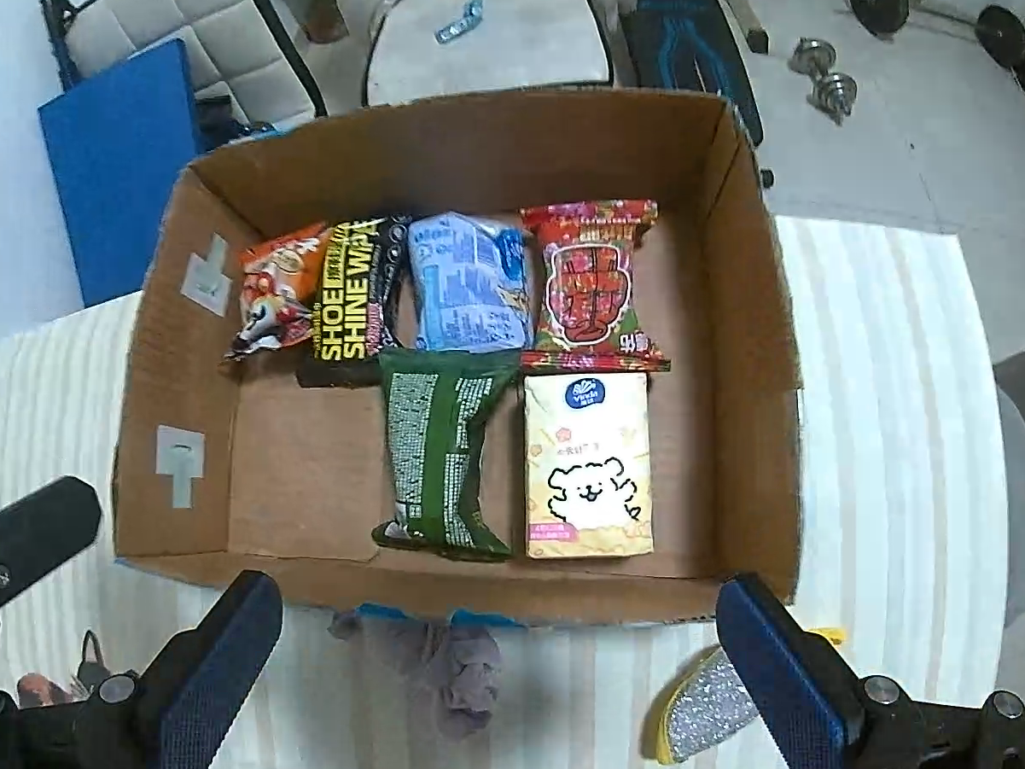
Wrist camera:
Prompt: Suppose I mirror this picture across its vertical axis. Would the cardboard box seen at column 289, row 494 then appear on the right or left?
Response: right

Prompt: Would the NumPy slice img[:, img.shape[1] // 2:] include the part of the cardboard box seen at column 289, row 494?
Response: no

